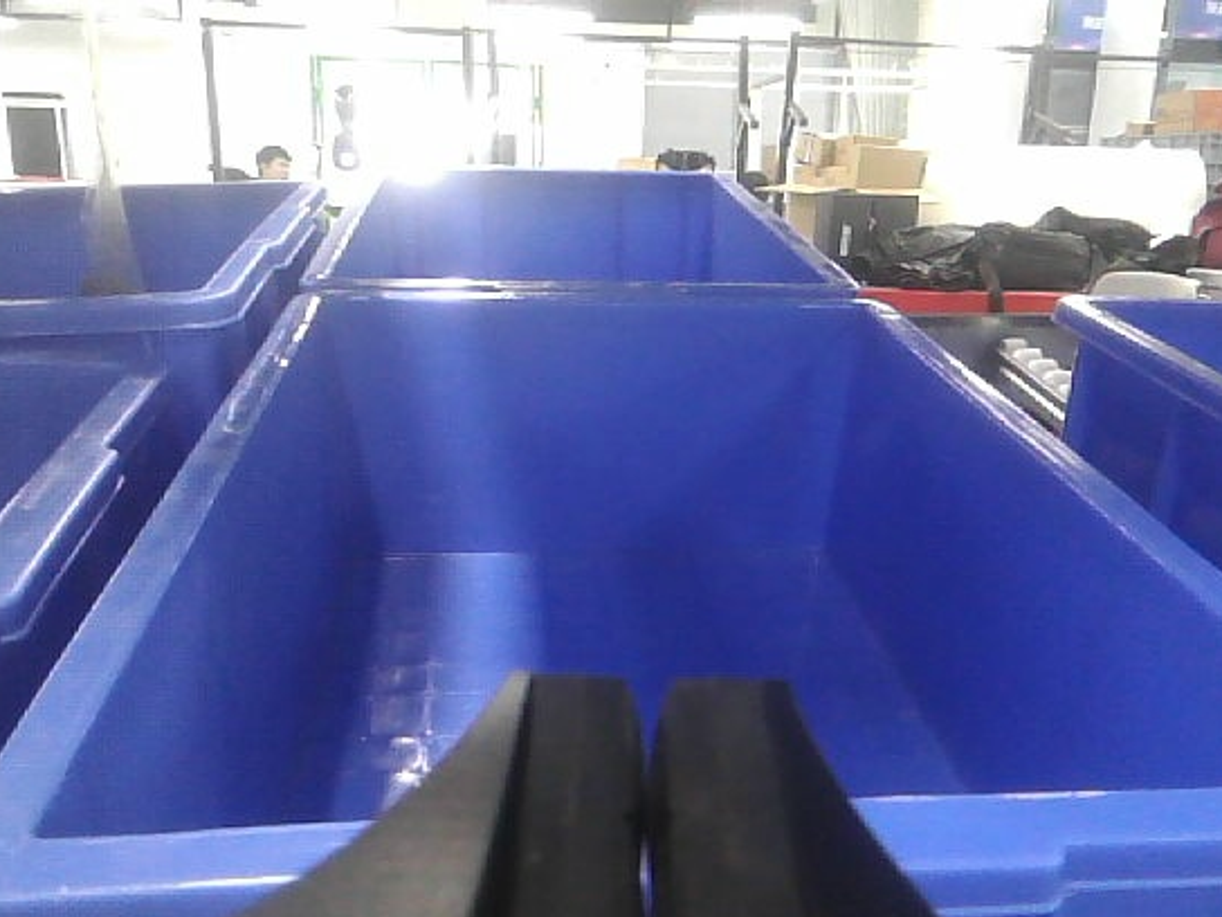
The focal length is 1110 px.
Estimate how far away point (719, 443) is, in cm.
70.1
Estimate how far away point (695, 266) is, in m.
1.122
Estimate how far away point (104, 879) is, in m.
0.235
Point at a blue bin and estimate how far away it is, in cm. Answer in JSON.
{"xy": [488, 225], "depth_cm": 108.8}
